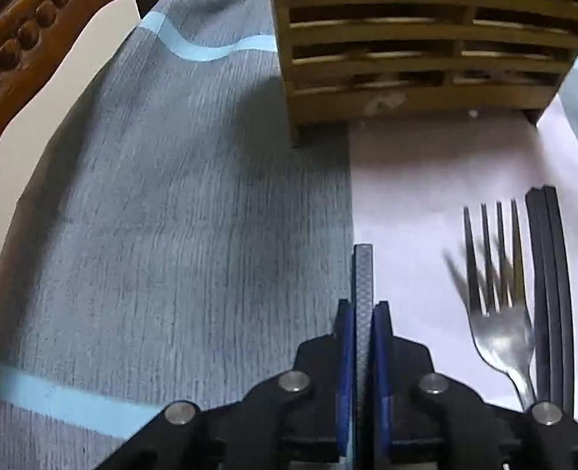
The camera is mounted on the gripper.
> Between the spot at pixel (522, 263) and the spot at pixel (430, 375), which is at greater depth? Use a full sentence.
Looking at the spot at pixel (522, 263) and the spot at pixel (430, 375), the one further back is the spot at pixel (522, 263).
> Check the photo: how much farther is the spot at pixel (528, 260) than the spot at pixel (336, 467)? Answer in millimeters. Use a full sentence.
The camera's distance to the spot at pixel (528, 260) is greater than its distance to the spot at pixel (336, 467) by 23 mm.
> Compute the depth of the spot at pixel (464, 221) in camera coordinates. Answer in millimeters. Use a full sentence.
From where the picture was taken, the spot at pixel (464, 221) is about 143 mm away.
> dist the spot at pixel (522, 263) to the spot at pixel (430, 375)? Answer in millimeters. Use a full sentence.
The straight-line distance between the spot at pixel (522, 263) and the spot at pixel (430, 375) is 82 mm.
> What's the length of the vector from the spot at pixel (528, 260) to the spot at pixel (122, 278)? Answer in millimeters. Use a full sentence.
The estimated distance from the spot at pixel (122, 278) to the spot at pixel (528, 260) is 172 mm.
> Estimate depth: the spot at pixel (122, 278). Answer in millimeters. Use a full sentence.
The spot at pixel (122, 278) has a depth from the camera of 147 mm.
